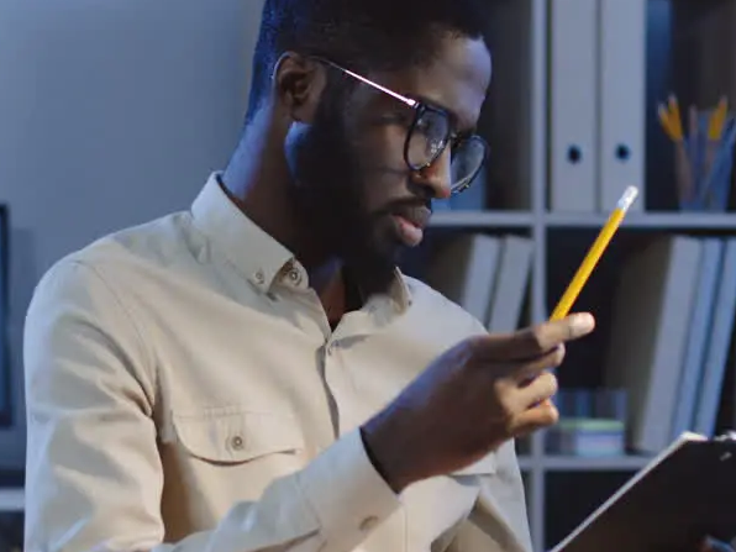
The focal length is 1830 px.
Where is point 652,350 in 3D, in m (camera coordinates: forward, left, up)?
(2.95, -0.45, -0.12)

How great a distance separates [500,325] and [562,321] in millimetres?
1818

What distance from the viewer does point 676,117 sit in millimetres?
3027

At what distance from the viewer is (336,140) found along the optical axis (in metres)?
1.56

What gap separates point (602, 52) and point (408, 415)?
1.87m

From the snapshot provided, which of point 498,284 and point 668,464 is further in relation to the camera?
point 498,284

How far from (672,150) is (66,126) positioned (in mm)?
1056

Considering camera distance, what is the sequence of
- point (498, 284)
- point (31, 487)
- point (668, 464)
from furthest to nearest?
point (498, 284) > point (31, 487) > point (668, 464)

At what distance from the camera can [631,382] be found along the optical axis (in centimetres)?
302

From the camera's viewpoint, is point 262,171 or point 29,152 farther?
point 29,152

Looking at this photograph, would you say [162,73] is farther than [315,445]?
Yes

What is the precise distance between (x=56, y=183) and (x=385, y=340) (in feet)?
5.30

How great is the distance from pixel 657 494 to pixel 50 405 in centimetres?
52

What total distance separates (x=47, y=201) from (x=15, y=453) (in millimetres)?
446

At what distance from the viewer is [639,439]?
2.96m

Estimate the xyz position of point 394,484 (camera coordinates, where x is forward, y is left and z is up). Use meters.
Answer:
(1.21, -0.02, -0.14)

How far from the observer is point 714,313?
2.98 m

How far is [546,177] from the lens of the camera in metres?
2.97

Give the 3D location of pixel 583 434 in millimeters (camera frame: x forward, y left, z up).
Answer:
(2931, -343, -252)

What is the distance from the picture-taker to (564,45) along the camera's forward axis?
2.95 metres

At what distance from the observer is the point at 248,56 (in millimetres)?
3149

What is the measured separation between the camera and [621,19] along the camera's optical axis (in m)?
2.96

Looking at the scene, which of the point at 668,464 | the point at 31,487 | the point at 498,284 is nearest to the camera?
the point at 668,464
